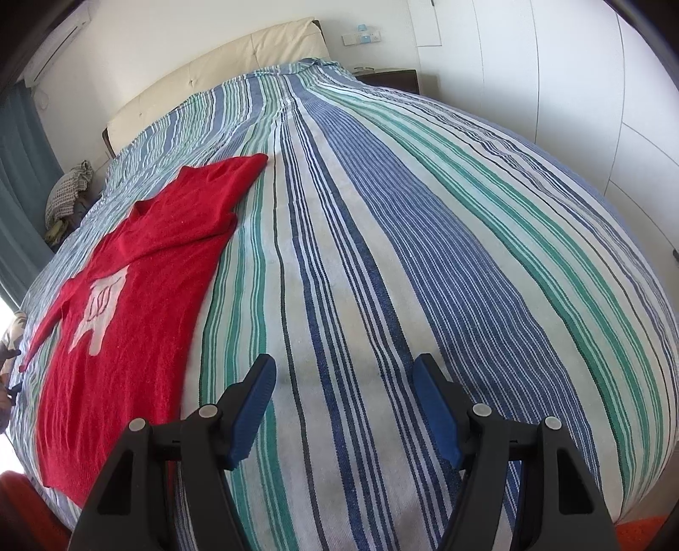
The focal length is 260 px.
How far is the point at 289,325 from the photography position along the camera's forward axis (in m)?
0.143

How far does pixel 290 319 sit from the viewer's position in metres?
0.146

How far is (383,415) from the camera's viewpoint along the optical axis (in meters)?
0.103

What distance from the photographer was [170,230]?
0.242 meters

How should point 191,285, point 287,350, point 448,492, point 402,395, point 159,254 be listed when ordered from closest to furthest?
1. point 448,492
2. point 402,395
3. point 287,350
4. point 191,285
5. point 159,254

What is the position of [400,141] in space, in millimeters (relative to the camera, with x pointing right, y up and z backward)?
(66, 167, -250)

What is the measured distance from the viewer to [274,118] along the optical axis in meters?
0.524

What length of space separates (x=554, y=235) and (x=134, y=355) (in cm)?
31.0

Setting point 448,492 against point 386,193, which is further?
point 386,193

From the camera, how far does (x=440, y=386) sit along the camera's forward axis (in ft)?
0.282

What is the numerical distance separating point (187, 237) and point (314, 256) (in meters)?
0.142

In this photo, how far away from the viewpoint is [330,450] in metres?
0.097

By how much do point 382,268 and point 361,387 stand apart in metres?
0.072

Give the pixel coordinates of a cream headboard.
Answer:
(220, 76)

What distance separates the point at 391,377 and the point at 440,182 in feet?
0.539

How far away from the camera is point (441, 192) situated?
0.186 meters

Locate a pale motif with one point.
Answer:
(99,304)

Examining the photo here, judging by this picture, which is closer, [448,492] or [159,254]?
[448,492]

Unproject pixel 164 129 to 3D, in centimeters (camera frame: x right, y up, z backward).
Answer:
(-101.3, 92.2, -101.1)

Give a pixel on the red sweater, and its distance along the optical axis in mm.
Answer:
(139, 280), 195 mm
